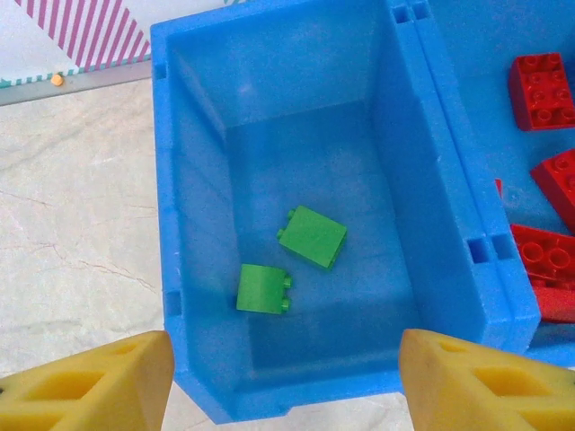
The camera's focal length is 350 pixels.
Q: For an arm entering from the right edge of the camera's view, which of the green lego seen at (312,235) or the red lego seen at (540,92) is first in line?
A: The red lego
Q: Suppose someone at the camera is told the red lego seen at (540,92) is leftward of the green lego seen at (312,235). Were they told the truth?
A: No
